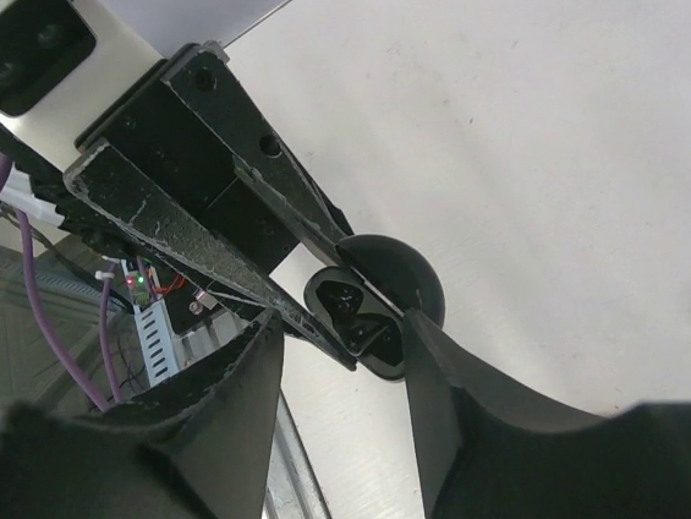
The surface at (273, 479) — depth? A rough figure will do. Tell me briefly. Estimated at 403 millimetres.
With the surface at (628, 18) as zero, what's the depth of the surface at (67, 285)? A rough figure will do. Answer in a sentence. My estimate is 533 millimetres.
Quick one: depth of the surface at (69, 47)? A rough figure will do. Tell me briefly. About 161 millimetres.
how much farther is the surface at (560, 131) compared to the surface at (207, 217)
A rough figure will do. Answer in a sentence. The surface at (560, 131) sits 206 millimetres further back.
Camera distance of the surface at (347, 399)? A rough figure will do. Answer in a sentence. Its depth is about 401 millimetres.
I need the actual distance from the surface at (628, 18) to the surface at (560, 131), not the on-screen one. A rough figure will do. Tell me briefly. 125 millimetres or so.
